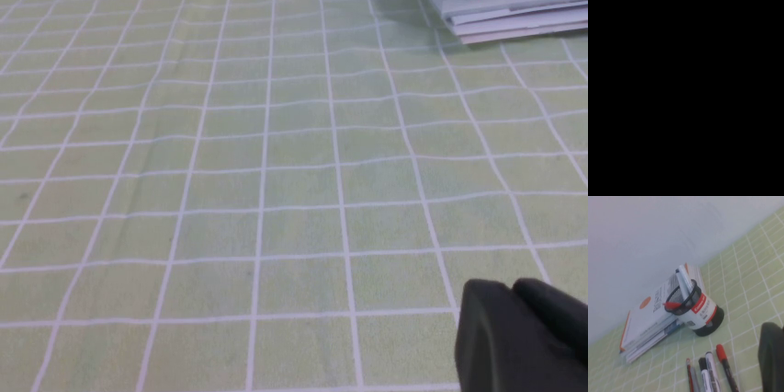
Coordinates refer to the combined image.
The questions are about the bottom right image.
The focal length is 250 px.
Is the separation between the holder located at (697, 310) and the camera under 20 centimetres? Return JSON. -> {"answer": false}
Depth estimate for pixel (731, 269), please. (in centimeters) Return JSON. -> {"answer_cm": 65.6}
Which is farther away in this picture, pixel (651, 235) or pixel (680, 297)? Return JSON. -> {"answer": "pixel (651, 235)"}
